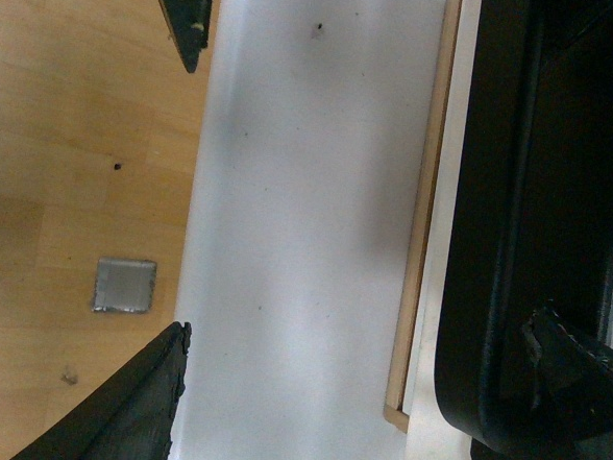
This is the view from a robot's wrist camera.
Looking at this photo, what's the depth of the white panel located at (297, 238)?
The camera is 26.2cm from the white panel located at (297, 238).
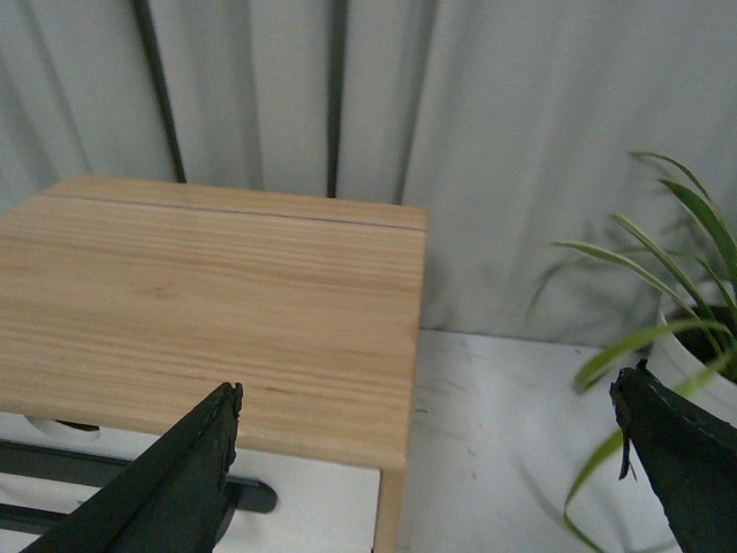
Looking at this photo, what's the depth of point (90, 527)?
The camera is 6.1cm from point (90, 527).
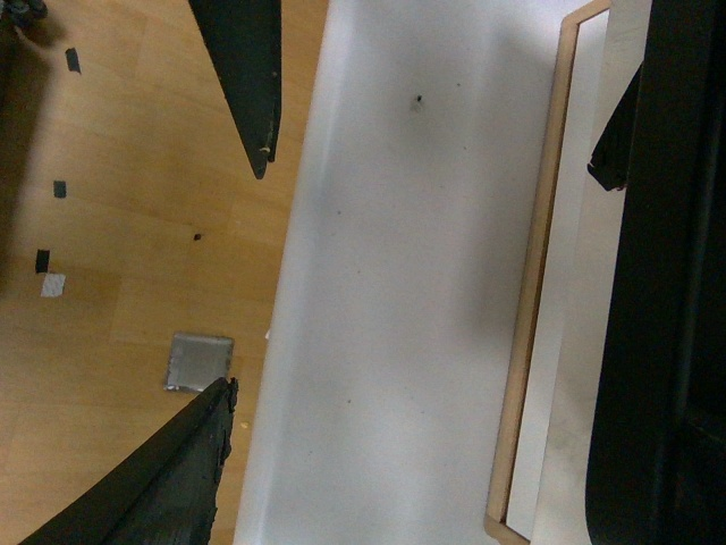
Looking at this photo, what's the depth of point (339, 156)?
The camera is 24.3cm from point (339, 156).
